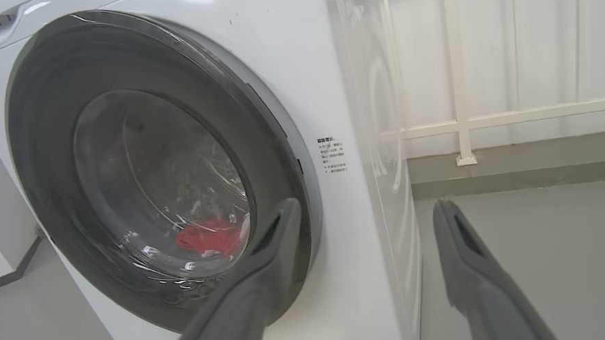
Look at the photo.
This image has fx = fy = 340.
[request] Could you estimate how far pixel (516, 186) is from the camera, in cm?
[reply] 101.1 cm
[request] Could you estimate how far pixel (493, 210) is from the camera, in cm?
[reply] 95.3 cm
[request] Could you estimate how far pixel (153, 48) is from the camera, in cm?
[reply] 37.6 cm
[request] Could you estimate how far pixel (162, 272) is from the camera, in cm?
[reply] 58.4 cm
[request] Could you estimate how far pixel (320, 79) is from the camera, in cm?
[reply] 36.3 cm
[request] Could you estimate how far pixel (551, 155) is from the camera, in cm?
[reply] 101.2 cm
